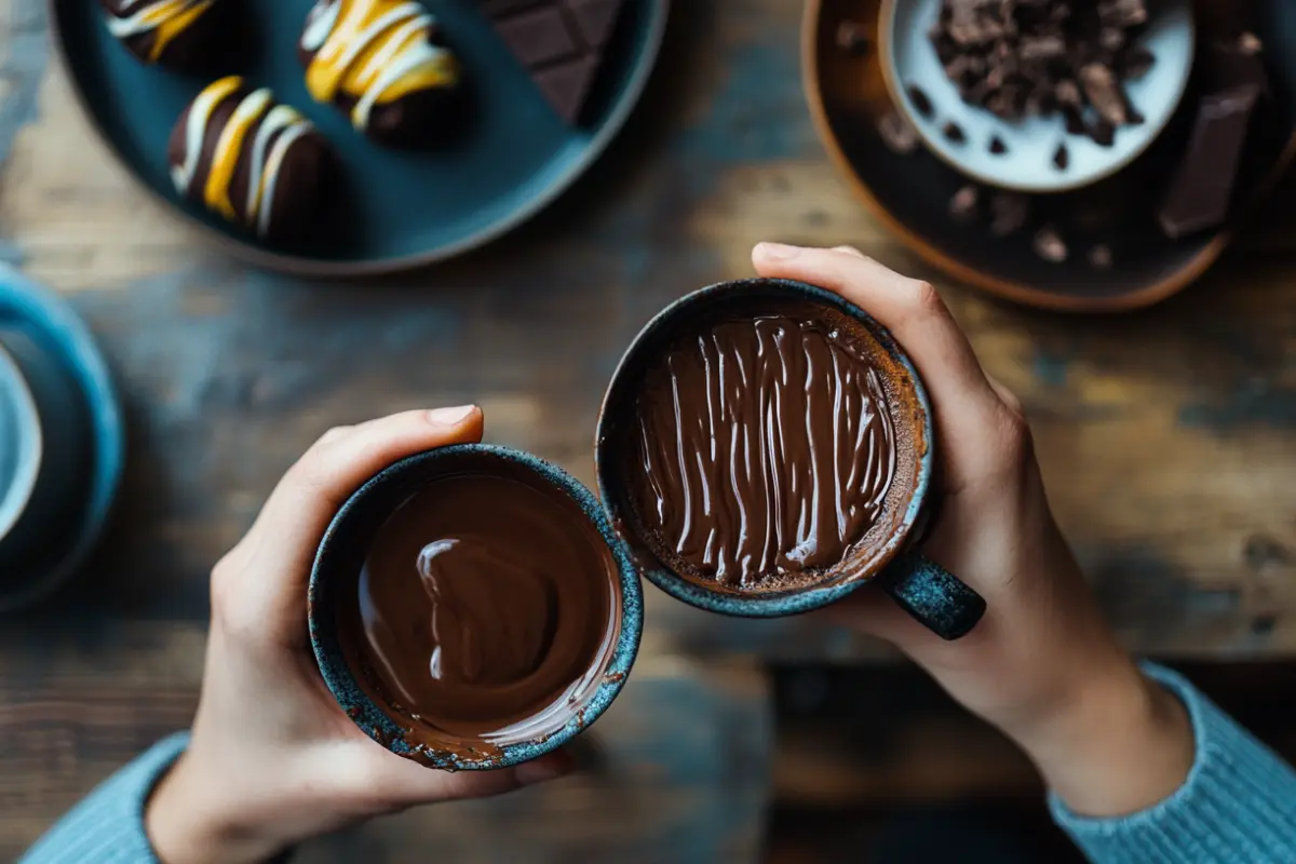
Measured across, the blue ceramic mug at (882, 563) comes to 0.09 metres.
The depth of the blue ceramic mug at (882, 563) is 0.42 metres.
